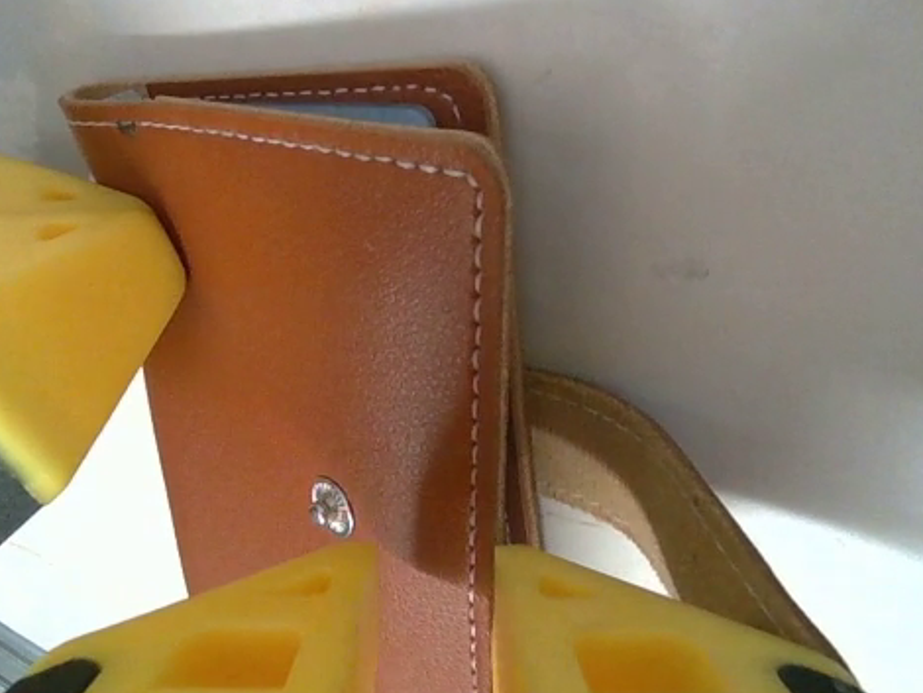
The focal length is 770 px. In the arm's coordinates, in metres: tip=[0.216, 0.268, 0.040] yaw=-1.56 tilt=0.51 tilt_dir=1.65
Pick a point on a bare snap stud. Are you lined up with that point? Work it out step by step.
Bare snap stud: pixel (330, 509)
Where the gripper would land: (449, 555)
Offset right in the picture ≈ -0.022 m
Offset up in the picture ≈ -0.006 m, ignoring height (the point only appears above the landing spot because of the viewpoint)
Picture right, in the arm's axes = (cos(yaw), sin(yaw)) = (cos(-1.56), sin(-1.56)) = (0.011, -1.000)
Picture up, in the arm's axes = (-sin(yaw), cos(yaw)) = (1.000, 0.011)
Move = offset right · picture right + offset up · picture up = -0.022 · (0.011, -1.000) + (-0.006) · (1.000, 0.011) = (-0.006, 0.022) m
New position = tip + move = (0.216, 0.268) + (-0.006, 0.022) = (0.210, 0.290) m
Distance to move = √((-0.006)² + 0.022²) = 0.023 m
Lined up (within 0.02 m)? 0.023 ≥ 0.02, so no
